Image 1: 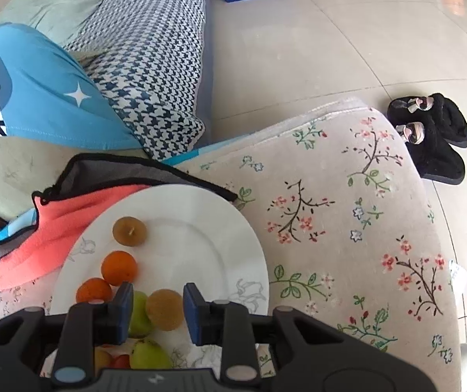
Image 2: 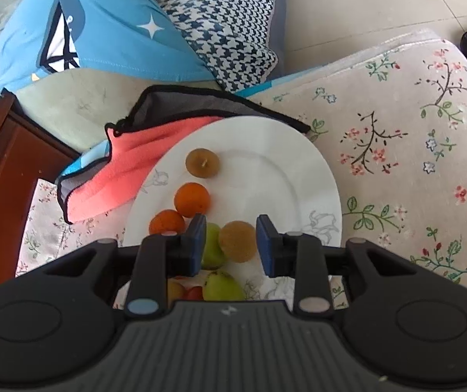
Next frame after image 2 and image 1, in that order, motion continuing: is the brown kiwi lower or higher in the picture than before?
lower
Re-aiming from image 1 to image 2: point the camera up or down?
down
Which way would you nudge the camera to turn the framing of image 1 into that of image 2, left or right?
left
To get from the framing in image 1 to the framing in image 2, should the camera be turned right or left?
left
